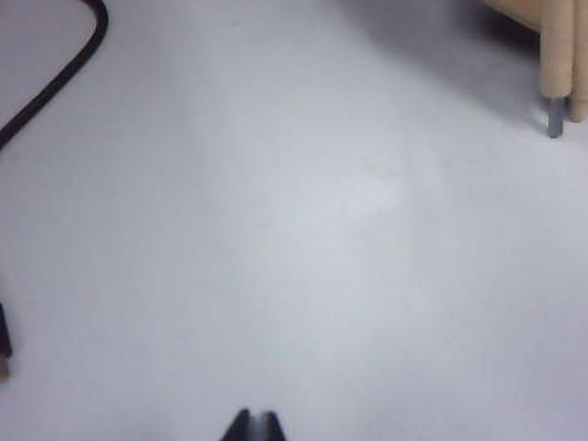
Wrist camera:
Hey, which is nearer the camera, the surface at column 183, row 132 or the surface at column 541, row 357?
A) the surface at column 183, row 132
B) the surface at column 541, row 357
B
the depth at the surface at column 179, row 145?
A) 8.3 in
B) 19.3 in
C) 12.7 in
A
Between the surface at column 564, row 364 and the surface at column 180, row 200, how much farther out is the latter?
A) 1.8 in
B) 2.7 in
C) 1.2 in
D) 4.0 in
C
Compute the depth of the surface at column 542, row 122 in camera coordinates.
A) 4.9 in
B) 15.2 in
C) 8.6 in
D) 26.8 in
C
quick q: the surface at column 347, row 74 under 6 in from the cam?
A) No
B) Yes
A
